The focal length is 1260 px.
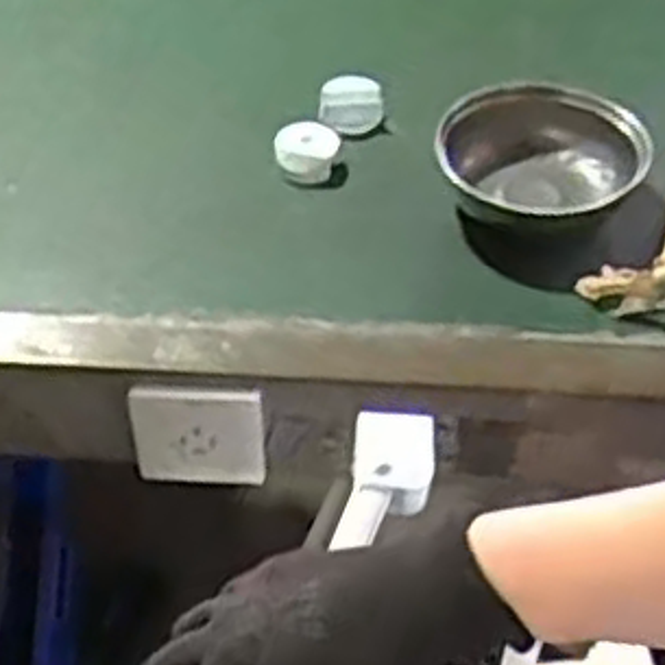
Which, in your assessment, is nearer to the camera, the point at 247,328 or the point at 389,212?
the point at 247,328

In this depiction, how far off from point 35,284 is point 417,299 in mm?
265

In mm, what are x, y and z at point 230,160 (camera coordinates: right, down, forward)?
(-77, -129, 958)

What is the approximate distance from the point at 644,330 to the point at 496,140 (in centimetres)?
21.6

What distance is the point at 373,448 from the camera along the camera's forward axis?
0.574m

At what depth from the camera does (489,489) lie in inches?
34.71

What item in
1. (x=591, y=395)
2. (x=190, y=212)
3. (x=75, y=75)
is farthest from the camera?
(x=75, y=75)

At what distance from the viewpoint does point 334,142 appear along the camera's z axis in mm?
972

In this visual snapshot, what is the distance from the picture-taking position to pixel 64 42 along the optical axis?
45.93 inches

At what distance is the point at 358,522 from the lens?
0.564 metres

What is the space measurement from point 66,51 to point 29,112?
109mm

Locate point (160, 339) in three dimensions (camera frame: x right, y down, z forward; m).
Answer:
(-0.114, 0.004, 0.834)

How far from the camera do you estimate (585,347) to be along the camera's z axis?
2.763 feet

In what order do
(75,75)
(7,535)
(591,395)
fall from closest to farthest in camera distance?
(591,395), (75,75), (7,535)

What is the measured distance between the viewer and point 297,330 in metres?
0.847

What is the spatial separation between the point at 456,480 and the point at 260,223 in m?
0.228

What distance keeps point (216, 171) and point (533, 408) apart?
0.300m

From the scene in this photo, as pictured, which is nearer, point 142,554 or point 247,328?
point 247,328

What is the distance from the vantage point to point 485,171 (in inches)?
39.64

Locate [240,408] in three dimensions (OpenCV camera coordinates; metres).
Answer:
(-0.060, 0.050, 0.828)

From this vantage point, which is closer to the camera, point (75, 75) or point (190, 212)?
point (190, 212)

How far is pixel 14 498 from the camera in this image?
5.366 ft

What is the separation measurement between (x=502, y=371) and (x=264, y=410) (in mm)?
154
